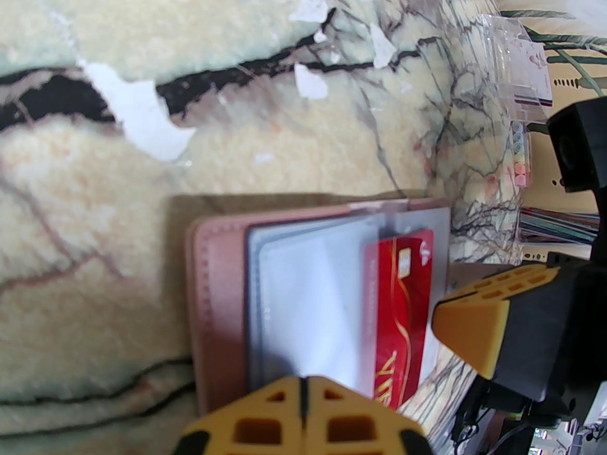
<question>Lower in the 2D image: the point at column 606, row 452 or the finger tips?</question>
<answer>the point at column 606, row 452</answer>
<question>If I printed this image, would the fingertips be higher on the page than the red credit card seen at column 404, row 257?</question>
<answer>no</answer>
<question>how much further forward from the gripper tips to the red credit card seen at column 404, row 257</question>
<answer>47 millimetres</answer>
